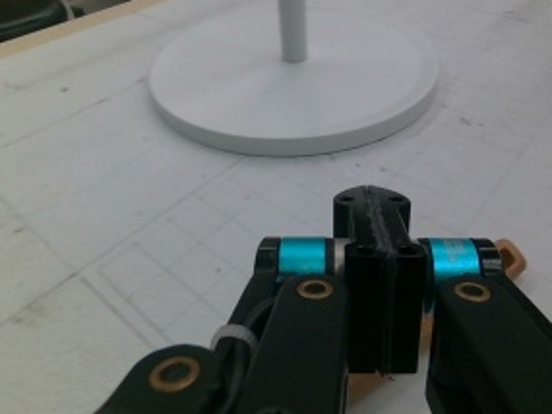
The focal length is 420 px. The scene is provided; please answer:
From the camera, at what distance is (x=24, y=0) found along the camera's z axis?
110.3cm

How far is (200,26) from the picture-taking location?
365mm

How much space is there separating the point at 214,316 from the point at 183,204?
7.1cm

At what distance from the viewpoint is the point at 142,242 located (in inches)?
8.18

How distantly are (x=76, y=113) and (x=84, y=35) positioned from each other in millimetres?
138

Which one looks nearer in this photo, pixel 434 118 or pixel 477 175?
pixel 477 175

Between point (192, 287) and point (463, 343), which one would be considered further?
point (192, 287)

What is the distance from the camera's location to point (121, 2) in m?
2.33

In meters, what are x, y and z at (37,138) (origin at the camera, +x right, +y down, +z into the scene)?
(-0.147, -0.043, 0.281)

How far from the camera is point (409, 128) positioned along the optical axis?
25.4cm

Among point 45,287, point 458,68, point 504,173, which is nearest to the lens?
point 45,287

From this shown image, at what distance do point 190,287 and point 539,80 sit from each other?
278 millimetres

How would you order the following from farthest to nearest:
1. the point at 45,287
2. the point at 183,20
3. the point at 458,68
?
the point at 183,20 → the point at 458,68 → the point at 45,287

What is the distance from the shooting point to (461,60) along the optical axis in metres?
0.31

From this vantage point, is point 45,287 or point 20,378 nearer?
point 20,378

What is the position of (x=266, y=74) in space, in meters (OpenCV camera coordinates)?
(-0.006, -0.092, 0.295)

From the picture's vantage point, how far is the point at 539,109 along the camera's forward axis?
257 mm

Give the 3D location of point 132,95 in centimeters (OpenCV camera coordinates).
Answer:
(-10.0, -7.9, 31.1)

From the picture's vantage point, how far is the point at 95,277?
0.642 feet

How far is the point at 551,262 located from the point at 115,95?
29.2 cm

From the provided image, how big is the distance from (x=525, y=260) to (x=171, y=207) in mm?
173

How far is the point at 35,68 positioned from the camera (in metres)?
0.35
